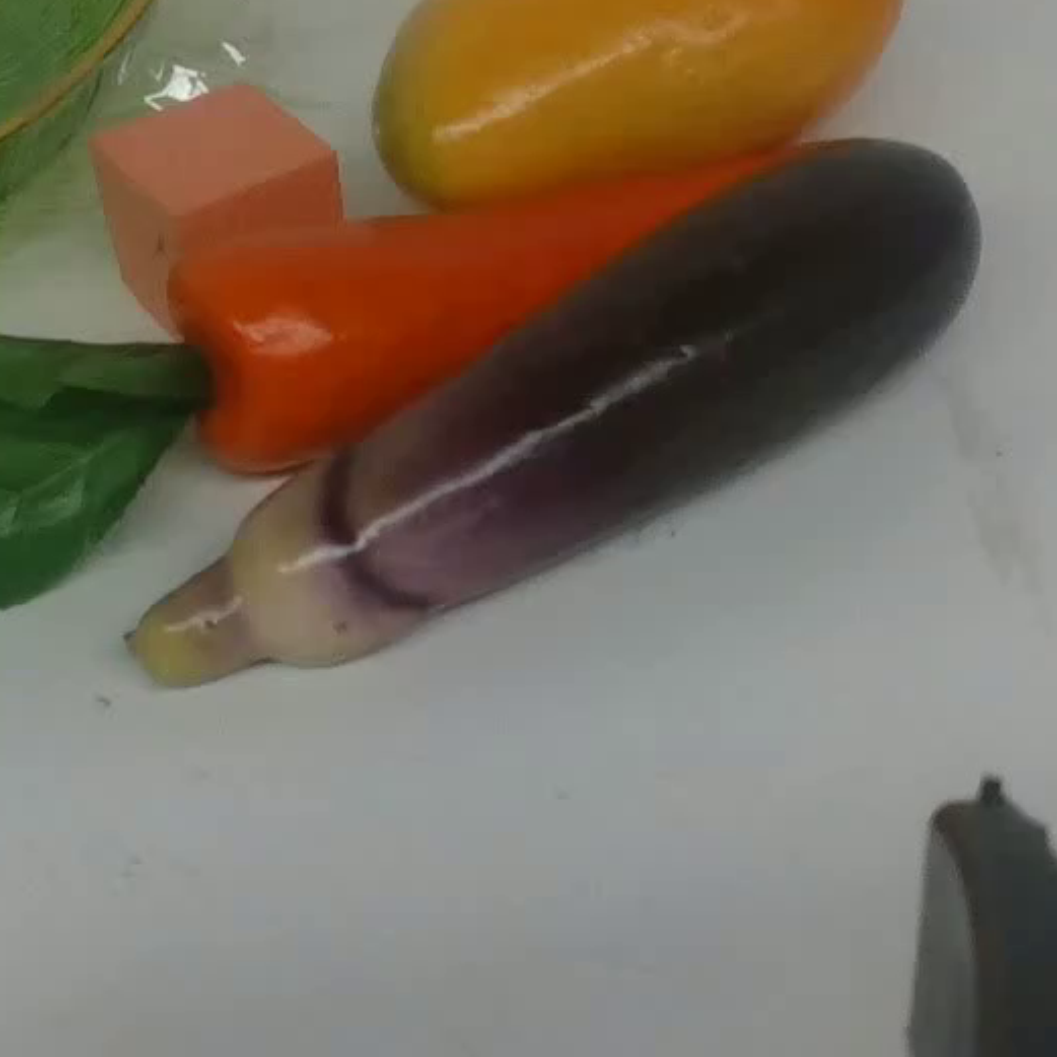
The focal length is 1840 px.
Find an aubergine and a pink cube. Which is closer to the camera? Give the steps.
Aubergine: pixel (794, 289), depth ≈ 30.4 cm
Pink cube: pixel (216, 171), depth ≈ 34.3 cm
Depths: 30.4 < 34.3
Closer: aubergine
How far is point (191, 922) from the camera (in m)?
0.259
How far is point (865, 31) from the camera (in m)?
0.365
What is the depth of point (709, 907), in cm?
25.6
